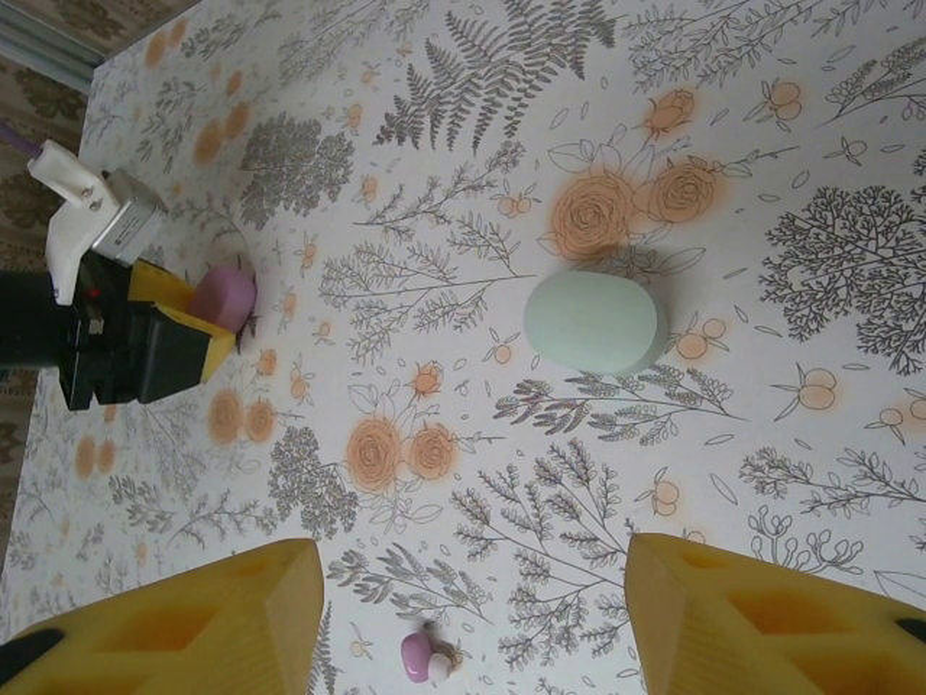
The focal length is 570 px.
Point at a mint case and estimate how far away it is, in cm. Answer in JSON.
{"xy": [595, 322], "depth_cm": 22.9}
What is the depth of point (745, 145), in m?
0.23
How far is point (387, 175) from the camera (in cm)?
34.7
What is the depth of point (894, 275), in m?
0.20
